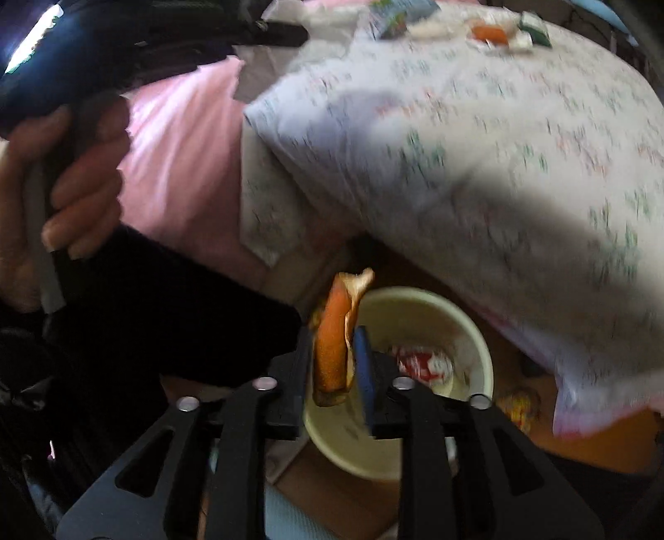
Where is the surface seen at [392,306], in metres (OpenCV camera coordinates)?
(0.074, 0.043, 0.298)

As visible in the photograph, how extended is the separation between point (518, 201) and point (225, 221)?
0.30 meters

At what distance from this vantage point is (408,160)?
0.14 meters

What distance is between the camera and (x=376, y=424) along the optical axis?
0.06m

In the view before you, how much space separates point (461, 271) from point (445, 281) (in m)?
0.06

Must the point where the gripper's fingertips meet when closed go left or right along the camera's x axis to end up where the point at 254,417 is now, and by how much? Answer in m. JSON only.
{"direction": "left", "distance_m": 0.022}

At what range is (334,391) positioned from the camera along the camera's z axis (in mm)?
99

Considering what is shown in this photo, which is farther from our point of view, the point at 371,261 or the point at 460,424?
the point at 371,261

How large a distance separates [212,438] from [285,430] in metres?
0.02

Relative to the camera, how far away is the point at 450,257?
0.20 meters

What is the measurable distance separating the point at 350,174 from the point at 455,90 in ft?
0.35

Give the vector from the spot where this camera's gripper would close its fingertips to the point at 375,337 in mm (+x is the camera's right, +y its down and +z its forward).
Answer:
(72, 72, 274)

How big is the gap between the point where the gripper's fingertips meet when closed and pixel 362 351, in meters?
0.04

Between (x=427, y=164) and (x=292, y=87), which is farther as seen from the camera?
(x=292, y=87)

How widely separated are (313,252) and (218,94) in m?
0.29

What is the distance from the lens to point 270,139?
0.23 metres

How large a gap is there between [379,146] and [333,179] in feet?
0.25

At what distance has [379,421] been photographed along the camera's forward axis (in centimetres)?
6.3

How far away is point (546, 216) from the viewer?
0.09 m

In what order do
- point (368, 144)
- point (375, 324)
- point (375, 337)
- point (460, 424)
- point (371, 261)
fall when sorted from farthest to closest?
point (371, 261) → point (375, 337) → point (375, 324) → point (368, 144) → point (460, 424)

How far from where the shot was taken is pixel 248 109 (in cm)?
22.4

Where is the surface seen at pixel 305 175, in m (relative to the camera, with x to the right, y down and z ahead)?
(-0.028, -0.104, 0.267)

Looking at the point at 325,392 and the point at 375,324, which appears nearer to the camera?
the point at 325,392

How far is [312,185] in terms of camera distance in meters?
0.28

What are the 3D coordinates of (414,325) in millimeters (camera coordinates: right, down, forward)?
(135, 87, 388)

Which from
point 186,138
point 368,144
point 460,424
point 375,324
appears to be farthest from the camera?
point 375,324

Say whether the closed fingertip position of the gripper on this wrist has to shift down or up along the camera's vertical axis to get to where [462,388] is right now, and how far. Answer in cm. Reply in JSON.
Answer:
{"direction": "down", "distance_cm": 13.6}
